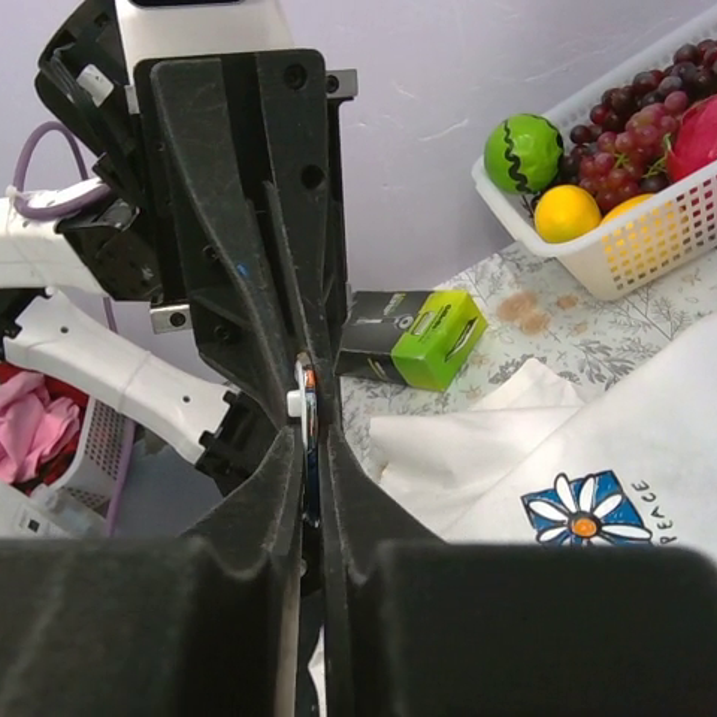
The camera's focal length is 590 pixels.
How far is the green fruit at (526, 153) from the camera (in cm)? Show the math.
Real size ≈ 7.8 cm
Endpoints: (484, 153), (562, 153)
Apparent size = 562 − 484 = 78 px
Depth = focal length × real size / apparent size = 590 × 7.8 / 78 = 59.0 cm
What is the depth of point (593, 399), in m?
0.471
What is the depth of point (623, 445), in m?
0.433
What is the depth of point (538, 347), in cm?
57.1
